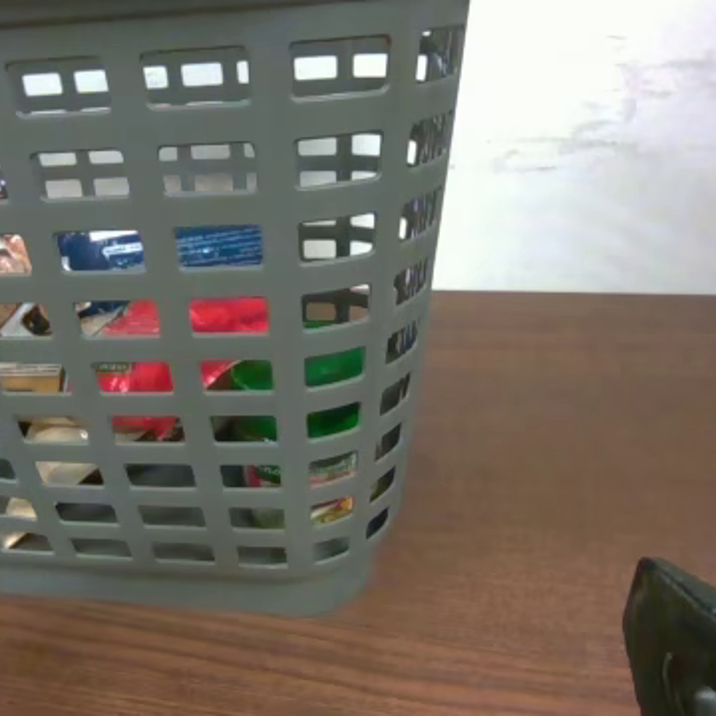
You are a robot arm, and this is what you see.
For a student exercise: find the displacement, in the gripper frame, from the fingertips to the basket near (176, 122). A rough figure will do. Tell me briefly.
32 millimeters left, 57 millimeters up and 105 millimeters forward in the hand's frame.
